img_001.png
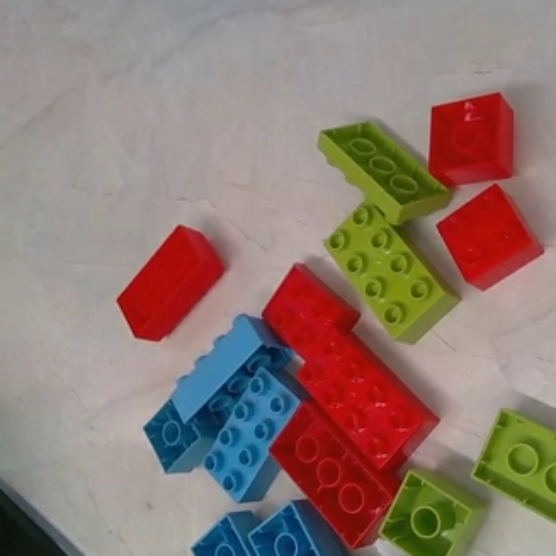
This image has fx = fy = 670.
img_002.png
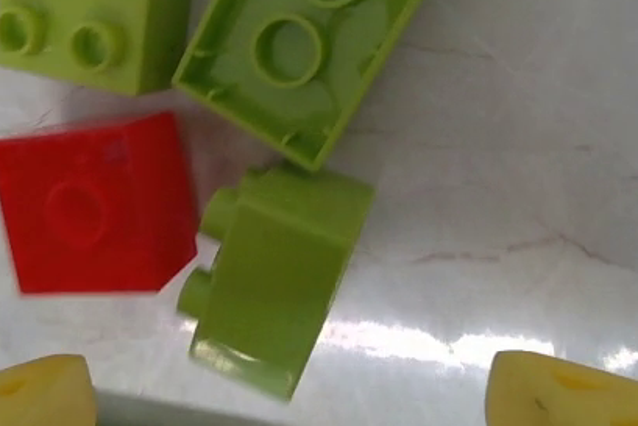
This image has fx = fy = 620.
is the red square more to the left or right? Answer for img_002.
left
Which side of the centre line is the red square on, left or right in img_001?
right
